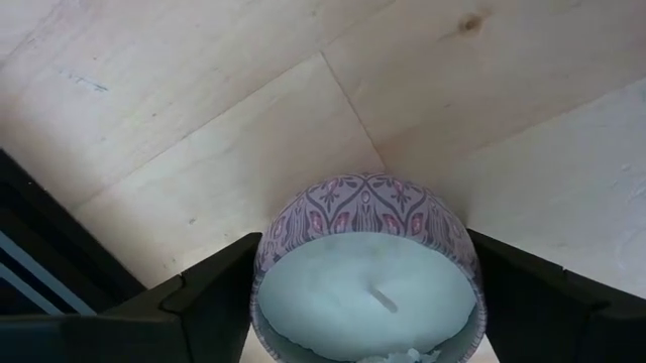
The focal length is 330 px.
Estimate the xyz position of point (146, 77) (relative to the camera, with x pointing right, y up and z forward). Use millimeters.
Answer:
(-54, 33, 98)

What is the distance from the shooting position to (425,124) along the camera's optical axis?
9.4cm

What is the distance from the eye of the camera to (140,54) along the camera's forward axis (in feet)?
0.31

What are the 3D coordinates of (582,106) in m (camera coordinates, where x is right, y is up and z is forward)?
(0.069, 0.021, 0.087)

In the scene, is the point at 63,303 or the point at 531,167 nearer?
the point at 531,167

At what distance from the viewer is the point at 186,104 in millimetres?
101

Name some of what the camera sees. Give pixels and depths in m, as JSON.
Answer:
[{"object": "patterned tin", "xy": [365, 277], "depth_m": 0.088}]

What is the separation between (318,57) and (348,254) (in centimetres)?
5.4

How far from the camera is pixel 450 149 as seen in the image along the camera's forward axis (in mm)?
97

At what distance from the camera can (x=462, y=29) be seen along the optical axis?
0.08 metres

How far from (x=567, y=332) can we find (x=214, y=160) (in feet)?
0.34

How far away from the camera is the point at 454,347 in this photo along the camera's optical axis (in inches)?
3.59

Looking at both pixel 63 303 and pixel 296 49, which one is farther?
pixel 63 303

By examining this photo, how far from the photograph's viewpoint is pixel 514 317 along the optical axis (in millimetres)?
77

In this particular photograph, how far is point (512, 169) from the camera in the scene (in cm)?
9.8

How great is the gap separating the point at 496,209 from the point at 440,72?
4.8cm

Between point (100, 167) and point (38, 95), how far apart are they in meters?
0.03
